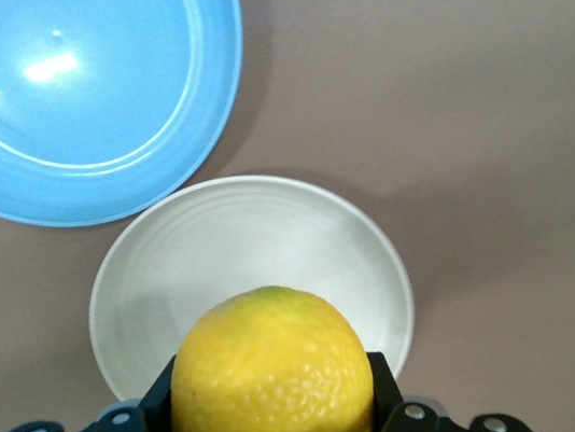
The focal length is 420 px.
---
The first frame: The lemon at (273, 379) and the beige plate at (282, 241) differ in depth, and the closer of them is the lemon.
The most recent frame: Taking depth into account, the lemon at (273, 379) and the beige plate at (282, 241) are 153 mm apart.
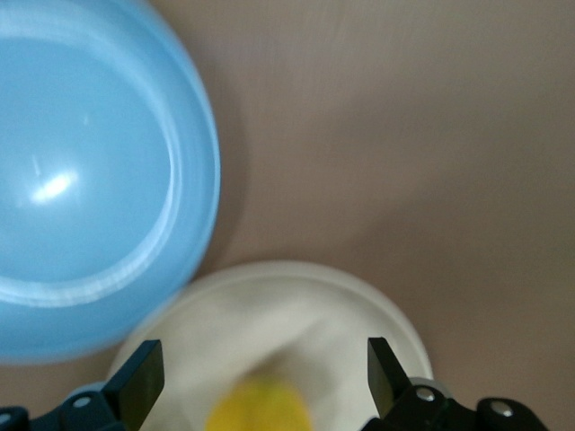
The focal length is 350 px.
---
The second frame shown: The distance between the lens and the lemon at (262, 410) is 202 mm.
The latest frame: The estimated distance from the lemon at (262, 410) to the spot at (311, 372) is 38 mm.
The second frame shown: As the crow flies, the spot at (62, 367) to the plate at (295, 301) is 147 mm.
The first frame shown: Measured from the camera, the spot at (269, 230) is 262 mm away.
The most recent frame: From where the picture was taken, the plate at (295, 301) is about 209 mm away.
